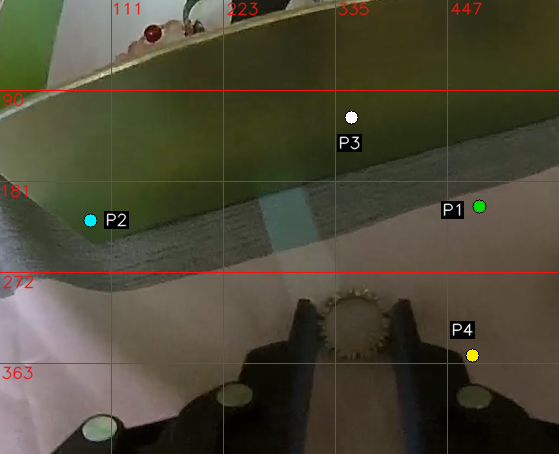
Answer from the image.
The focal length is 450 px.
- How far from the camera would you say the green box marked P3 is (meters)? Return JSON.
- {"estimate_m": 0.116}
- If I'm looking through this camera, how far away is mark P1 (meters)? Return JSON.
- {"estimate_m": 0.133}
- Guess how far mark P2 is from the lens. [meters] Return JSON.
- {"estimate_m": 0.133}
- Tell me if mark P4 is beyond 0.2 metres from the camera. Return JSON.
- {"estimate": false}
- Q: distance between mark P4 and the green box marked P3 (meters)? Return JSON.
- {"estimate_m": 0.076}
